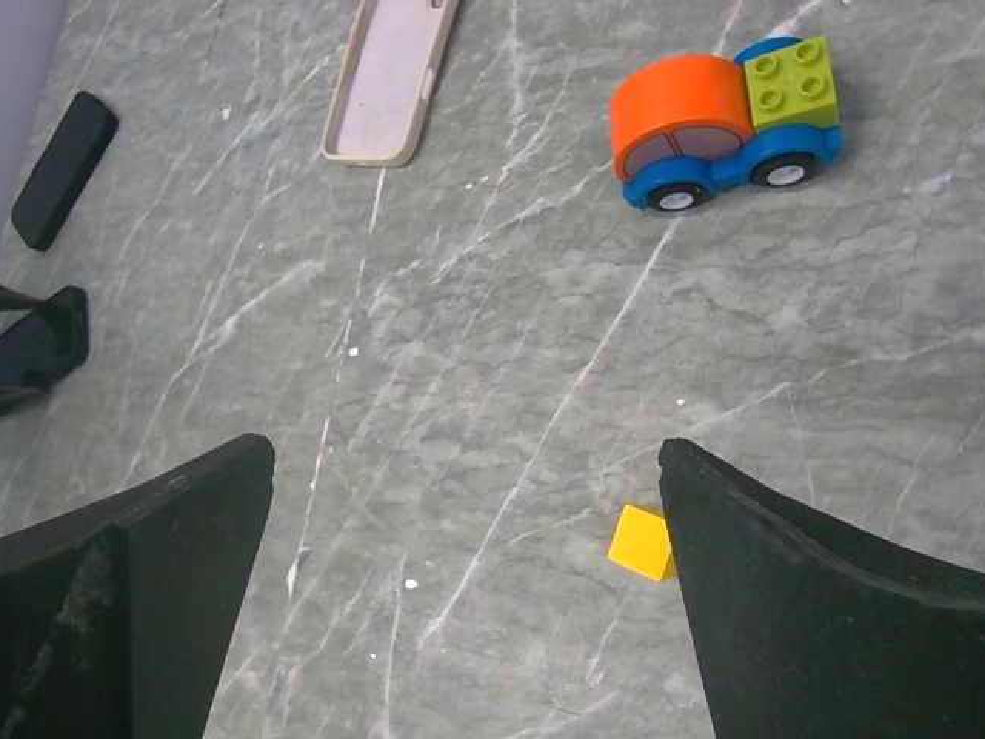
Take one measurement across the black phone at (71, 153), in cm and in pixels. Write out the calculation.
Real span ~ 15.1 cm
Edges: (23, 239), (101, 101)
Apparent span = sqrt((101 - 23)**2 + (239 - 101)**2) = 159 px
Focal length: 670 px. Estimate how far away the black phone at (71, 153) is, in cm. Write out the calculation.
Distance = focal length * real span / apparent span = 670 * 15.1 / 159 = 63.6 cm
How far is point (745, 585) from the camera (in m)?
0.098
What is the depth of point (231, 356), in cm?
46.9
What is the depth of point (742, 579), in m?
0.100
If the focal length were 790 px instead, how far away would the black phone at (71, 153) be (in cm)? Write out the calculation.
Distance = focal length * real span / apparent span = 790 * 15.1 / 159 = 75.0 cm
